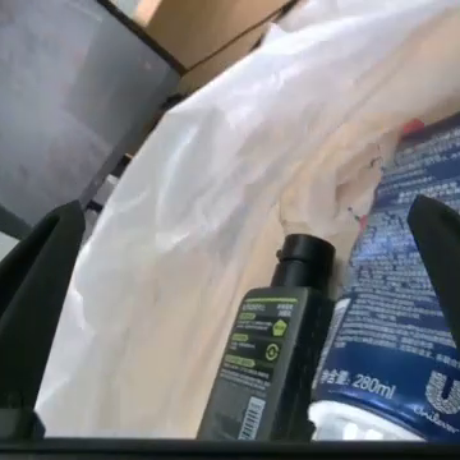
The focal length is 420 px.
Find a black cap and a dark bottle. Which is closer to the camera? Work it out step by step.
Black cap: at (306, 254), depth ~ 23.2 cm
Dark bottle: at (261, 390), depth ~ 19.6 cm
Comparison: 19.6 < 23.2
Closer to the camera: dark bottle
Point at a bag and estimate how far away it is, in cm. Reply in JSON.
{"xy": [254, 170], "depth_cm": 26.0}
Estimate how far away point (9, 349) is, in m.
0.08
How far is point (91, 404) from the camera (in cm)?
20.9
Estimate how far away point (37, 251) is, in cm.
9.5
